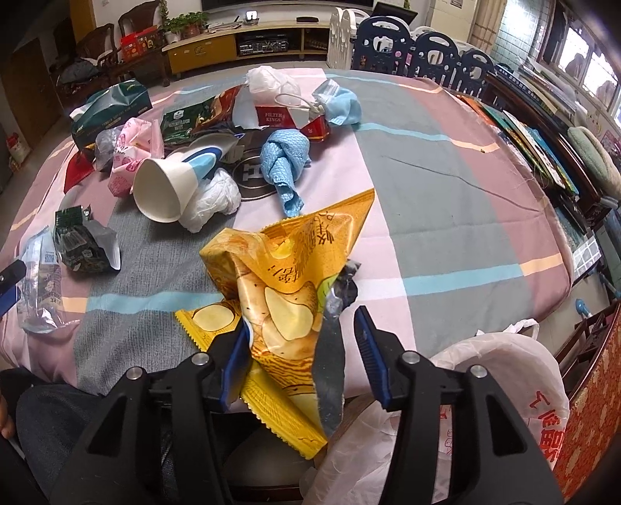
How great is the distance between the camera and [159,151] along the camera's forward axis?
0.172 m

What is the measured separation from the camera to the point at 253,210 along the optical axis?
197 mm

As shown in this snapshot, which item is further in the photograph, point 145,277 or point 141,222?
point 141,222

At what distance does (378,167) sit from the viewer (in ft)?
0.757

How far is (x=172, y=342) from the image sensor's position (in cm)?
13.9

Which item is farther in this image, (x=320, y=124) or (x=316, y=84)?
(x=316, y=84)

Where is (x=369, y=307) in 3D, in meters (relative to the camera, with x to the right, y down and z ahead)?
(0.043, 0.039, 0.159)

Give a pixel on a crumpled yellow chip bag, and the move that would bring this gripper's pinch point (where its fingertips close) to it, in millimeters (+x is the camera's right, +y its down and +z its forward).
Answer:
(287, 272), offset (-11, -27, -14)

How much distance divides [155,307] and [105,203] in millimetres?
169

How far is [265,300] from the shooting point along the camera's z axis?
4.18 inches

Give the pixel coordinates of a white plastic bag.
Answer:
(519, 382)

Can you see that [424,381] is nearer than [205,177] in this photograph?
Yes

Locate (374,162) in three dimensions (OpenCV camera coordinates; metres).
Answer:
(0.071, -0.095, 0.234)

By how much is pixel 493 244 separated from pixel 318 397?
0.224 m

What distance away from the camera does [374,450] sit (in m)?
0.107

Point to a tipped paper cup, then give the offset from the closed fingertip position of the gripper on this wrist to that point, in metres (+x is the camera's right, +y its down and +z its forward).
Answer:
(163,190), offset (-0.106, -0.081, 0.019)

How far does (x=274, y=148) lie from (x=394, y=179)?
12.1 centimetres

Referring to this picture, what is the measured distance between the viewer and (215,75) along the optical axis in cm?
151.5

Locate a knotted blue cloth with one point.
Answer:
(285,159)

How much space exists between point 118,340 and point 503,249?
1.197 ft

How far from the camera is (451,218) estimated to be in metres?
0.202
